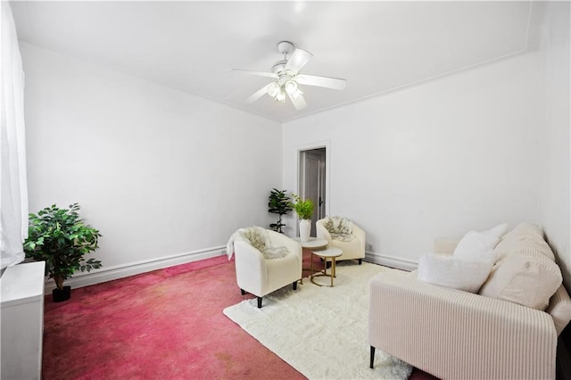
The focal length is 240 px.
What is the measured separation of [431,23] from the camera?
2293 mm

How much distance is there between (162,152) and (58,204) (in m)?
1.40

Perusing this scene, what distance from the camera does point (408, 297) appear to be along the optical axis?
141cm

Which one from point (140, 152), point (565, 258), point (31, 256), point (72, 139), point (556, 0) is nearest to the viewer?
point (565, 258)

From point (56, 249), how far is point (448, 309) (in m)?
3.46

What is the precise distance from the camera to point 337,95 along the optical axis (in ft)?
13.4

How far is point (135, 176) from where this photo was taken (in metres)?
3.44

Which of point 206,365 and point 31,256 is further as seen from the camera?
point 31,256

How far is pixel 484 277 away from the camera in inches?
54.1

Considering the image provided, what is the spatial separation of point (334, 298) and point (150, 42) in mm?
3503

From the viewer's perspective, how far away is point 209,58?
2.94 metres

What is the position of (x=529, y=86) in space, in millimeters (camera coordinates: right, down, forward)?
(2848, -1213, 2773)

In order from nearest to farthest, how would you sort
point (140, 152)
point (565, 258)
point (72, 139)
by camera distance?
point (565, 258) < point (72, 139) < point (140, 152)

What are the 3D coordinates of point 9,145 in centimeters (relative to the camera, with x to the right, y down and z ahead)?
(-190, -30, 163)

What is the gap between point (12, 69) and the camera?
1.85 metres

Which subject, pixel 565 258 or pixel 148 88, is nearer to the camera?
pixel 565 258

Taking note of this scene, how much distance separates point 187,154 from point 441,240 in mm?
3988

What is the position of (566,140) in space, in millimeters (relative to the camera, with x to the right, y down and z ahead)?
(1904, -336, 1612)

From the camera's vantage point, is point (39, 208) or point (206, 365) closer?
point (206, 365)

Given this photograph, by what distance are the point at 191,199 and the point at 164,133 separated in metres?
1.14

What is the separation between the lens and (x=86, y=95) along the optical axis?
3047 millimetres

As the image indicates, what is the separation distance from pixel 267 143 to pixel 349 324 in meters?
3.98

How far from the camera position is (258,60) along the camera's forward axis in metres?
2.91
